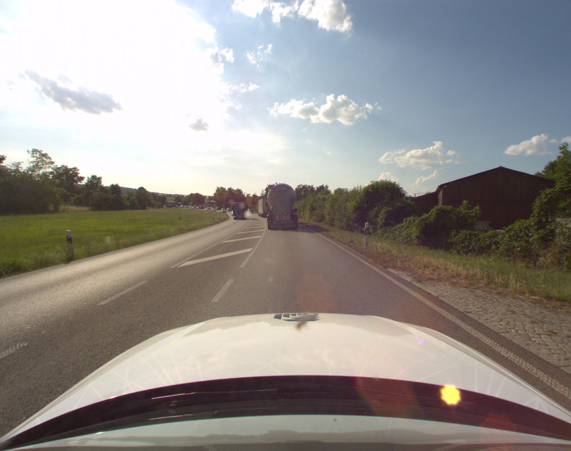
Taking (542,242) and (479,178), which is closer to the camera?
(542,242)

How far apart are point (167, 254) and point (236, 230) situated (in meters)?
11.8

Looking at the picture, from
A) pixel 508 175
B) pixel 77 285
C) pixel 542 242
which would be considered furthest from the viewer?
pixel 508 175

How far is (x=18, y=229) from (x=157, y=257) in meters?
27.0

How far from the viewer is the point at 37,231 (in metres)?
25.5

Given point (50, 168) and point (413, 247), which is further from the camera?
point (50, 168)

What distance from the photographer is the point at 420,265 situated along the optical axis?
6.84 m

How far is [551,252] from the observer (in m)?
7.15

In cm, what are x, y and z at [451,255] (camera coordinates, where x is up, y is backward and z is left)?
(-92, -857, -527)

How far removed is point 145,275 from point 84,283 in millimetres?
1199

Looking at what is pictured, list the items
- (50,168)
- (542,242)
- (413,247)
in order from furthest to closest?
(50,168) > (413,247) > (542,242)

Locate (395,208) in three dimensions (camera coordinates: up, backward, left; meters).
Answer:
(1.00, -15.71, -6.42)

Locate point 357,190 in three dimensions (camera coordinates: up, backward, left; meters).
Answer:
(2.47, -18.97, -5.11)

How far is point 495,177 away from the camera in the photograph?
32303 millimetres

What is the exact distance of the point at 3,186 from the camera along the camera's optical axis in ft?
172

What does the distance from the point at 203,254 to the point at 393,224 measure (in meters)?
10.2

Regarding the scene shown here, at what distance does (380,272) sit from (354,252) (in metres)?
3.17

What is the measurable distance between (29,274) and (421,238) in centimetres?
1331

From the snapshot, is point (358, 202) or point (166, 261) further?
point (358, 202)

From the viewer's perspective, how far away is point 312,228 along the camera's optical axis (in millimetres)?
22500

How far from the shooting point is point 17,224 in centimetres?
3144

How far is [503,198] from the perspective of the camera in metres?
32.1

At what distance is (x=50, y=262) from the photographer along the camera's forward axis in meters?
9.01
